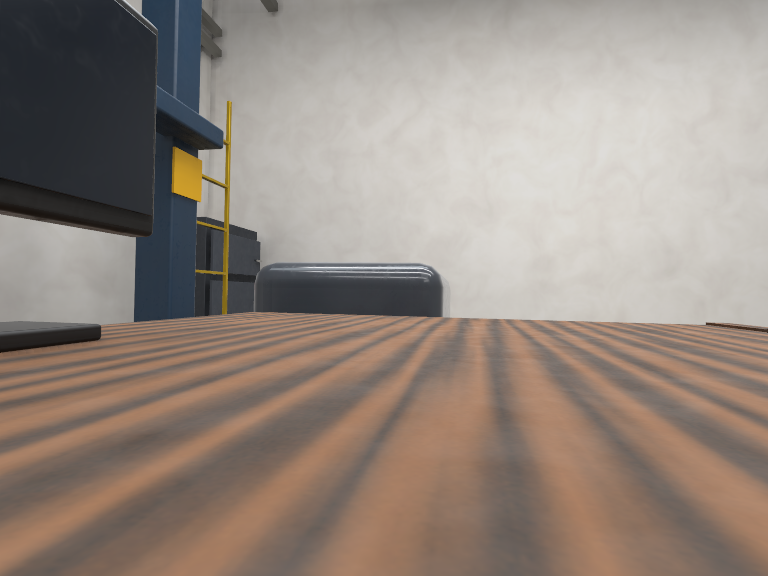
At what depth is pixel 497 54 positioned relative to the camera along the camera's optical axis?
467.0 centimetres

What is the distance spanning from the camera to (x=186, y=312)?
278.1cm

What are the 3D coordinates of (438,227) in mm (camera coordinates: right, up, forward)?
(603, 669, 4757)

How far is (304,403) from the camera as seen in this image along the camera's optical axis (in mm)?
243

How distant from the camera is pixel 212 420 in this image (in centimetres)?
20.8

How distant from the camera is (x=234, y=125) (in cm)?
521.6

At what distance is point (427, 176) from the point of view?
4787 millimetres

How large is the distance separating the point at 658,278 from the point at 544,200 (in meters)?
1.376

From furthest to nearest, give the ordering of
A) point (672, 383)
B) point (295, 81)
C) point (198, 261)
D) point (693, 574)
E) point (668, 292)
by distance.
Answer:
point (295, 81) → point (668, 292) → point (198, 261) → point (672, 383) → point (693, 574)

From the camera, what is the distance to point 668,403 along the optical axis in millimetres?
259

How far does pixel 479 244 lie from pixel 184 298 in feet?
10.024

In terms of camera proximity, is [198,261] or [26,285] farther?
[198,261]

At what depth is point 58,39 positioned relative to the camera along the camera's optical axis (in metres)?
0.485

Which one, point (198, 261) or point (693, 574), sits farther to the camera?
point (198, 261)

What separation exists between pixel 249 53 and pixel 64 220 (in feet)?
18.300

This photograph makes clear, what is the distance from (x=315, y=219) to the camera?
5.014 meters

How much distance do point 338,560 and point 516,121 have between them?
509.4 cm

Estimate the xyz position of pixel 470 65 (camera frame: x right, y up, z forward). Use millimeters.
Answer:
(949, 2442, 4720)

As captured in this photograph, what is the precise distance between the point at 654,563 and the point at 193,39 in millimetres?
3444

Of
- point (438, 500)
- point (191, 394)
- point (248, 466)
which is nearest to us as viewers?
point (438, 500)

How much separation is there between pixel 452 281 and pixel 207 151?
3350 millimetres

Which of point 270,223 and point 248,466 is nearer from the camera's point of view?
point 248,466

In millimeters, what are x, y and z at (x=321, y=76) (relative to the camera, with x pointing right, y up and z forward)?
(-730, 2472, 5026)
